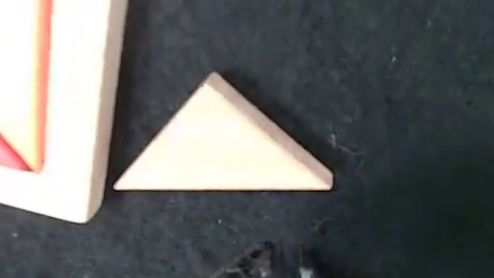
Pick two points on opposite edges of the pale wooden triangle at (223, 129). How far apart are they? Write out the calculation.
True span ~ 2.5 cm
Edges: (223, 78), (223, 190)
Span in the image = 190 - 78 = 112 px
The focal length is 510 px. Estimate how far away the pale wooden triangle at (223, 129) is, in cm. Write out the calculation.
Depth = focal length * true span / span in the image = 510 * 2.5 / 112 = 11.4 cm
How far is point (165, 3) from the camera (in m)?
0.104
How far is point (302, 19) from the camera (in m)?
0.105
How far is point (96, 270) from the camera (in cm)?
13.6
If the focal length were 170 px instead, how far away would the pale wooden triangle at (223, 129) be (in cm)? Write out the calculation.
Depth = focal length * true span / span in the image = 170 * 2.5 / 112 = 3.8 cm
